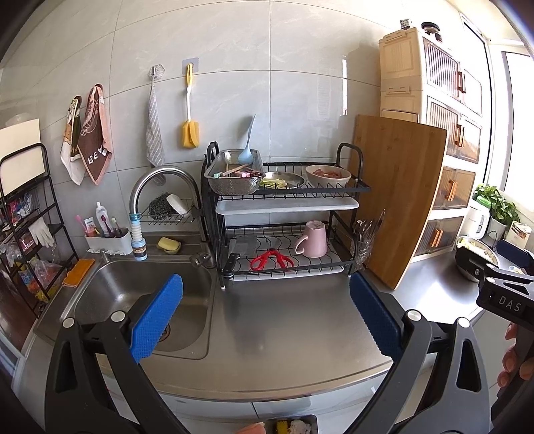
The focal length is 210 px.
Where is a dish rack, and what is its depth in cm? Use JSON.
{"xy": [280, 237], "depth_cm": 76.3}
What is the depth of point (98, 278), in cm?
59.2
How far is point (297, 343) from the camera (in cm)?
41.6
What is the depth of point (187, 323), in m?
0.664
